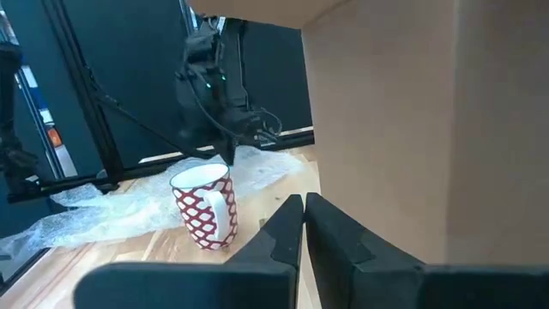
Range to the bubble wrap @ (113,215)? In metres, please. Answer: 0.561 metres, roughly.
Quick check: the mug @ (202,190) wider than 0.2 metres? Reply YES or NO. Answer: NO
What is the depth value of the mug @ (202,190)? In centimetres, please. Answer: About 36.8 centimetres from the camera.
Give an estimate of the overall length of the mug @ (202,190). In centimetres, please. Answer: Around 13.2 centimetres long.
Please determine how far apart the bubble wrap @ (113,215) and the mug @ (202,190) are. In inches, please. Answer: I'd say 12.3 inches.
